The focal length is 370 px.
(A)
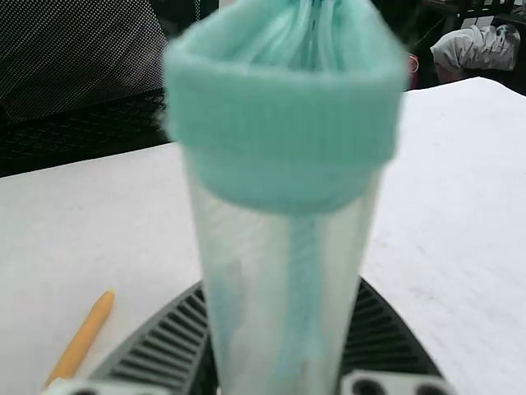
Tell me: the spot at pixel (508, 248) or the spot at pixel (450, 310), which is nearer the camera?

The spot at pixel (450, 310).

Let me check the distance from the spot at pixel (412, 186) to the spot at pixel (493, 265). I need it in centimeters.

12.0 centimetres.

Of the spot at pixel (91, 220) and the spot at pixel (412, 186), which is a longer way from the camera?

The spot at pixel (412, 186).

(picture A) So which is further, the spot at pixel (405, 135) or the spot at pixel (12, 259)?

The spot at pixel (405, 135).

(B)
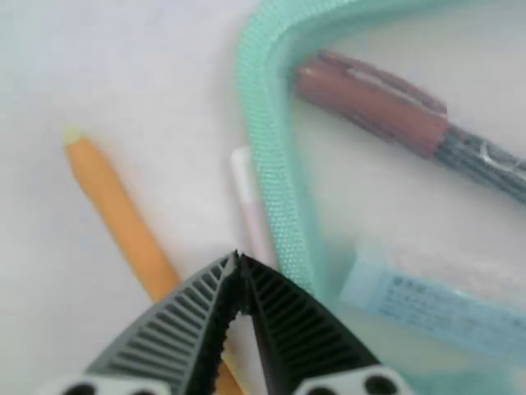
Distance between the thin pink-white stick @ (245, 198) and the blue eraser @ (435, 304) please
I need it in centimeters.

7.2 centimetres.

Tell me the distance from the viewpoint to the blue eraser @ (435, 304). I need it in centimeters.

12.4 centimetres.

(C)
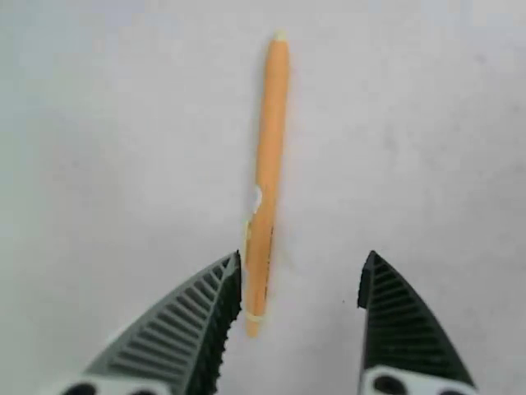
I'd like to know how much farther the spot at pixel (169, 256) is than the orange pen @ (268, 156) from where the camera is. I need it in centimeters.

3.1 centimetres.

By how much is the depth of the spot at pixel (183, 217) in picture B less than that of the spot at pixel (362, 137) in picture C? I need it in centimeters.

3.8 centimetres.

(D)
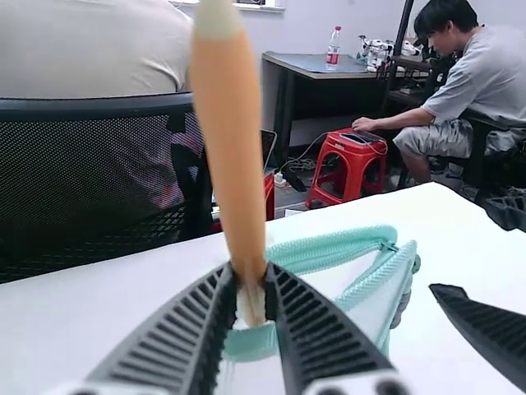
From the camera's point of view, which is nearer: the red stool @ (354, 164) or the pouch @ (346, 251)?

The pouch.

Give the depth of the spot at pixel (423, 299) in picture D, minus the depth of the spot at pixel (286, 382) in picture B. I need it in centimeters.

38.9 centimetres.

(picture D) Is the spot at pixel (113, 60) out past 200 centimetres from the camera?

No.

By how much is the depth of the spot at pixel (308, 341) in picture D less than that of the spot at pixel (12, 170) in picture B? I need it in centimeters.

4.4 centimetres.

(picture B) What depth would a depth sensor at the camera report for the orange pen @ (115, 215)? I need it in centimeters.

13.3 centimetres.

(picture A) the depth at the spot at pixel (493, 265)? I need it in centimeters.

31.8 centimetres.

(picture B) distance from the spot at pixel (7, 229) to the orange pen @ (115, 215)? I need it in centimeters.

4.6 centimetres.

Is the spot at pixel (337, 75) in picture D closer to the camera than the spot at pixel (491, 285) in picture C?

No.

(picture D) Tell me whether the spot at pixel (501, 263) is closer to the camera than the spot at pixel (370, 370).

No.

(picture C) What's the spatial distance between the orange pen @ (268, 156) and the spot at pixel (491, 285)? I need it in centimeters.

11.6 centimetres.

